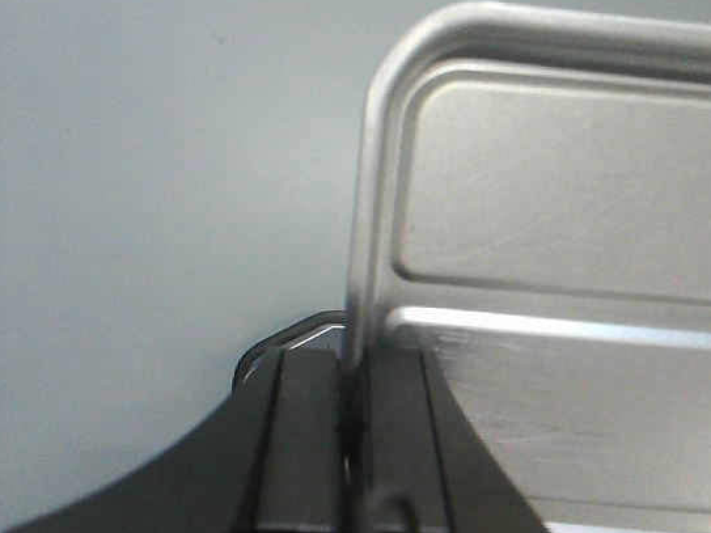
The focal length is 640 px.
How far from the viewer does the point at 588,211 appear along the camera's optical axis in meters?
0.124

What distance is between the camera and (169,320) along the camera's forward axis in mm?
969

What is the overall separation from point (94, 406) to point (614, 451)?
3.161ft

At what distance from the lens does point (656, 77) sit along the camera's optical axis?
124mm

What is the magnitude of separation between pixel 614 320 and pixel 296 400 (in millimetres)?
66

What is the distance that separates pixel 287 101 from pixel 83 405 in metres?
0.550

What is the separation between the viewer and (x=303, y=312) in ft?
2.961

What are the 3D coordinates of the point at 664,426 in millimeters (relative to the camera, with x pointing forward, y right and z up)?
(137, 64, -33)

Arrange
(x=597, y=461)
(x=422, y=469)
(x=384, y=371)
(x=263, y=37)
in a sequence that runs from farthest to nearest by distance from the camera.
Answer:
(x=263, y=37), (x=597, y=461), (x=384, y=371), (x=422, y=469)

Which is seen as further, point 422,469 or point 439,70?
point 439,70

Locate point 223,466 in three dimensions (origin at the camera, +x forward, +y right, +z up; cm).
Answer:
(8.2, -1.7, -2.5)

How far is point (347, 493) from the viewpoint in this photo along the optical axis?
3.64 inches

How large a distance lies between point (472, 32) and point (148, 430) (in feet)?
3.100

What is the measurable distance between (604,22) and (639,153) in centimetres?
2.5

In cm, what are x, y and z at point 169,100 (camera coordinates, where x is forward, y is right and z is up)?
(95.7, -27.7, 24.8)

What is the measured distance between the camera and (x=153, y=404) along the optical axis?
0.960 m

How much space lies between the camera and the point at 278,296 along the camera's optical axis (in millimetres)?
923

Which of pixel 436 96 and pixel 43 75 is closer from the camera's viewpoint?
pixel 436 96

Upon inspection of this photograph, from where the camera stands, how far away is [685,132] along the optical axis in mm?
123

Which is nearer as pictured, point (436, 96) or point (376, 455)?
point (376, 455)

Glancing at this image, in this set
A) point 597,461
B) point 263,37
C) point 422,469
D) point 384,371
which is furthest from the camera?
point 263,37

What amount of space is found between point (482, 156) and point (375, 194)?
21 mm

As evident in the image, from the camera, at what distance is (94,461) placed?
0.976 metres
